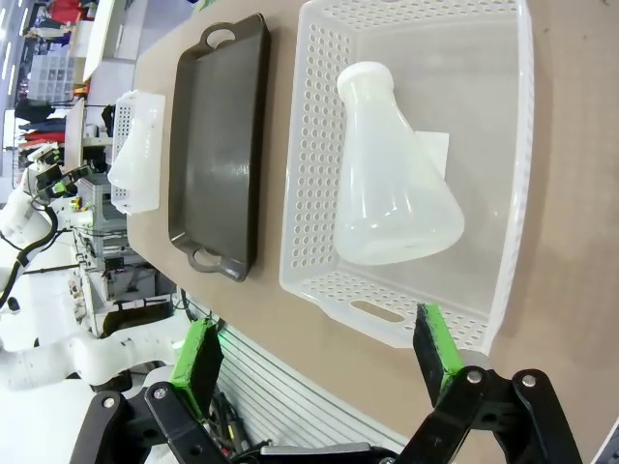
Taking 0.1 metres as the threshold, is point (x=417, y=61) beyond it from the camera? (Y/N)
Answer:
Y.
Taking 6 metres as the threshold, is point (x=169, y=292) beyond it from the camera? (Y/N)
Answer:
N.
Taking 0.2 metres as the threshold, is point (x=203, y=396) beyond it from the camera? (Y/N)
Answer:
N.
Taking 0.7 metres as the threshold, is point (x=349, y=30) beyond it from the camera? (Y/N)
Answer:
N.
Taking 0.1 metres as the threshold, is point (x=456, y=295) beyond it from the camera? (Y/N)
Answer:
Y.
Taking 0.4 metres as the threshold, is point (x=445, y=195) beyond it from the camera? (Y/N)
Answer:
N.
